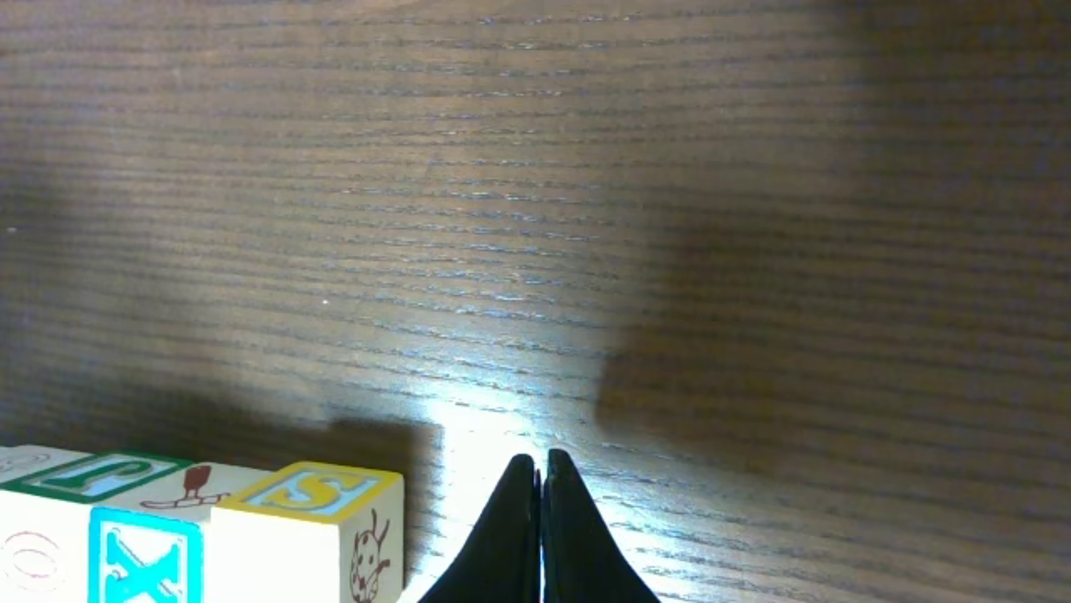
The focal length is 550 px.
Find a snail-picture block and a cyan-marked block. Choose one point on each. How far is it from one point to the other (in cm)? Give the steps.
Snail-picture block: pixel (307, 530), depth ~ 10.2 cm
Cyan-marked block: pixel (146, 546), depth ~ 11.0 cm
Offset across the image ~ 3.7 cm
Depth offset = 11.0 - 10.2 = 0.8 cm
Distance = sqrt(offset across the image**2 + depth offset**2) = sqrt(3.7**2 + 0.8**2) = 3.8 cm
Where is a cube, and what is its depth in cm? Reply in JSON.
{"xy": [51, 496], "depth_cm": 11.8}
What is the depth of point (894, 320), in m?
0.107
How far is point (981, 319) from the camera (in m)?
0.104
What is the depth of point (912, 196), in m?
0.106
